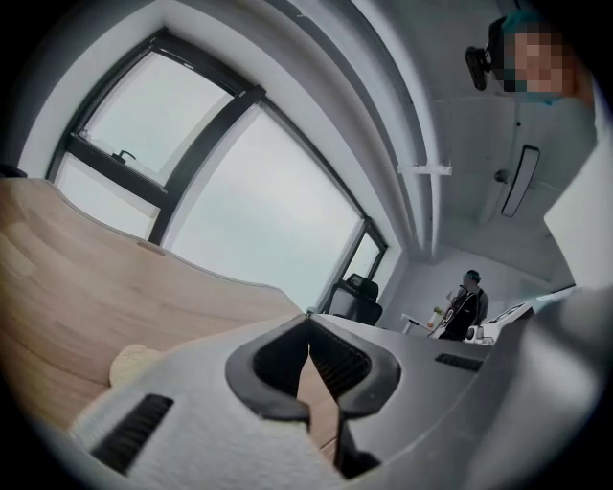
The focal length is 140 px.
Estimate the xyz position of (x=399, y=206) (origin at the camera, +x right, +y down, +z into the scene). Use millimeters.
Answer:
(1117, -448, 1535)

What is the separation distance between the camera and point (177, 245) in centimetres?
73.1

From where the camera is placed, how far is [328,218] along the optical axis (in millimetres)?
1425

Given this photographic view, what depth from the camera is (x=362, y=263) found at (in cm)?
204.0

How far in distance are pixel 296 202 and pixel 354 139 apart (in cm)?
65.9

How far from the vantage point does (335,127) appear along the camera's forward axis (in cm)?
75.9

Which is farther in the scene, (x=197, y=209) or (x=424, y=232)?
(x=424, y=232)

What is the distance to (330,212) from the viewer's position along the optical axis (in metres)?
1.430

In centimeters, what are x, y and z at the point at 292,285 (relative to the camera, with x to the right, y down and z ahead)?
(-13.9, 41.7, 138.6)

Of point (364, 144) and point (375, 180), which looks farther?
point (375, 180)

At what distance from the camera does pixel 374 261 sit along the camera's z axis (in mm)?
2276

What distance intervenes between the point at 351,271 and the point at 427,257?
1.855m

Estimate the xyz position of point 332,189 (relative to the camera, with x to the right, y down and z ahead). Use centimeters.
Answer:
(25.6, -53.6, 135.8)

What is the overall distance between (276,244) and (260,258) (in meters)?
0.174

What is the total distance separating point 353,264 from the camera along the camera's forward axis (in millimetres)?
1897

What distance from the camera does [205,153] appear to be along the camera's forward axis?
2.028ft

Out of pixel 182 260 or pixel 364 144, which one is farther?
pixel 364 144

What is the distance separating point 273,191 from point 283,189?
89 mm

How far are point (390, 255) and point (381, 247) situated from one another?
223 millimetres

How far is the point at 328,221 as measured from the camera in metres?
1.437

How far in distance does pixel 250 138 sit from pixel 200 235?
72.8 centimetres

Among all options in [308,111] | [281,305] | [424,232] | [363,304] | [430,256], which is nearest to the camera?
[281,305]

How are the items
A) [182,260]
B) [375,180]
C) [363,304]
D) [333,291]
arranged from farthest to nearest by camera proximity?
[333,291], [363,304], [375,180], [182,260]
